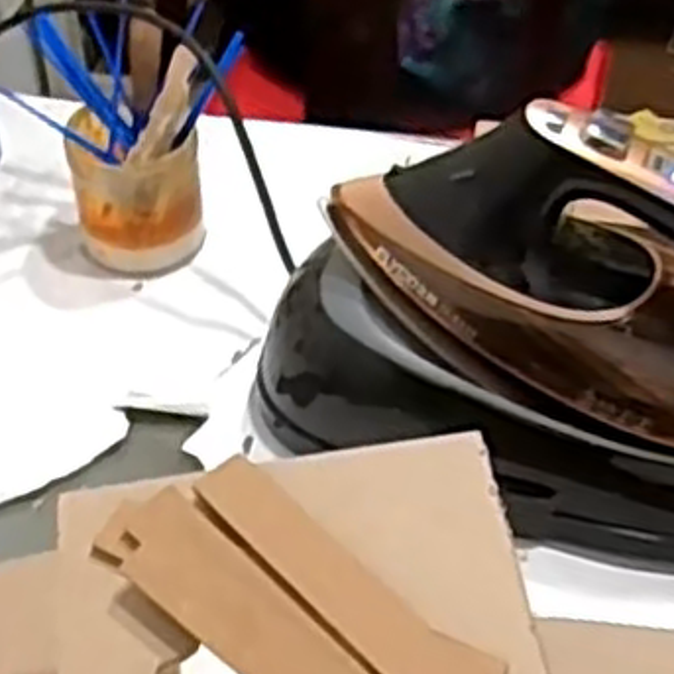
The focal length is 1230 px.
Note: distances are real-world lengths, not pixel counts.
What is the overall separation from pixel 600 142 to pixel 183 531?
263 mm

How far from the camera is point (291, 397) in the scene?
27.09 inches

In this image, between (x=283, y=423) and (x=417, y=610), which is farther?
(x=283, y=423)

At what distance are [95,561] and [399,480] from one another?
12.0 centimetres

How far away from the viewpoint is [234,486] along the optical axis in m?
0.468

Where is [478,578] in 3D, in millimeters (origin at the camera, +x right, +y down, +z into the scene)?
(51, 88, 445)

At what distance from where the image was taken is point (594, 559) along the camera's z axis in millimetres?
633

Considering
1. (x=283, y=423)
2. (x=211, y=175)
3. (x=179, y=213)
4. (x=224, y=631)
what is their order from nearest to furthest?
(x=224, y=631)
(x=283, y=423)
(x=179, y=213)
(x=211, y=175)

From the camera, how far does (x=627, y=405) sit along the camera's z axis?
0.596 meters

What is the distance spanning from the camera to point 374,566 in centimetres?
44.8

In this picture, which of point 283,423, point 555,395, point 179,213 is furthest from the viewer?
point 179,213

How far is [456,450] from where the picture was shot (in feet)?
1.595

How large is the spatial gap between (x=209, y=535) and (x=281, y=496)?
3.3 cm

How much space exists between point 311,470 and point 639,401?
198 millimetres

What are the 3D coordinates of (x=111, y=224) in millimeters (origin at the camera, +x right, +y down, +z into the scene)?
(-141, -70, 764)

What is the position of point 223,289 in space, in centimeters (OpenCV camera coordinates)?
(-7.3, -3.0, 78.3)

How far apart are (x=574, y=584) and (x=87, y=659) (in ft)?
0.904

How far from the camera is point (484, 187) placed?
1.936 feet

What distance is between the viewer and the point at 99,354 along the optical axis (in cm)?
74.3

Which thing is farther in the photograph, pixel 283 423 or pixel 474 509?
pixel 283 423

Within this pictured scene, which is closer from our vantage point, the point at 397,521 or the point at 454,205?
the point at 397,521

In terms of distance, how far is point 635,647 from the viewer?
0.505m

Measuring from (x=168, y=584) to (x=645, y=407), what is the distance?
0.887ft
